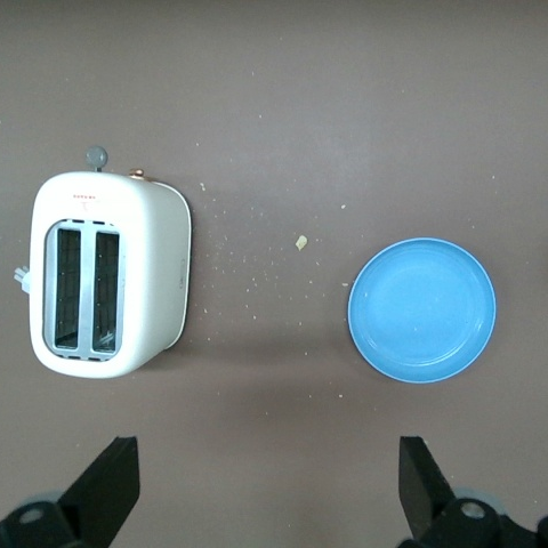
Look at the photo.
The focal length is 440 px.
**Question:** Checking: how far is the toaster located at (105, 279) from my camera right now?
**Answer:** 19.5 inches

**Question:** Work out how much the end effector should move sideways and vertically to point at the toaster located at (105, 279).
**Answer:** left by 8.1 inches / up by 1.3 inches

